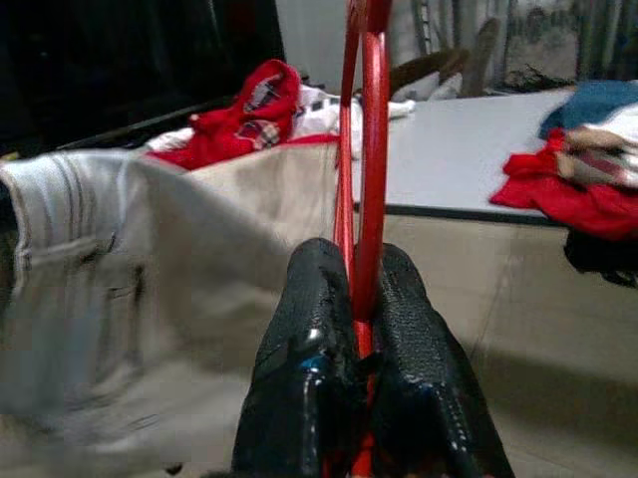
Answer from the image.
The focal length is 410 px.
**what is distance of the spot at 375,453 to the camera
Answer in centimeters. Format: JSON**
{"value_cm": 6}

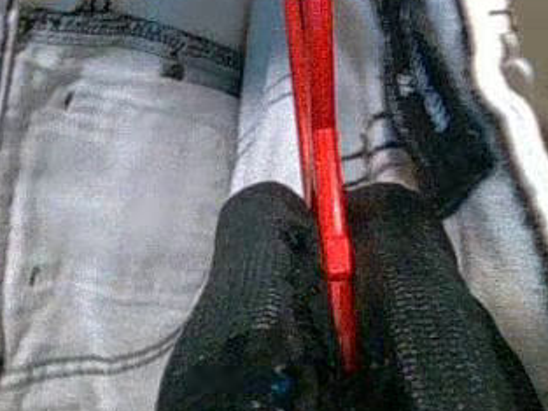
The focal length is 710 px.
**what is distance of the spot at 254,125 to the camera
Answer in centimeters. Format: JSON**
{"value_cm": 15}

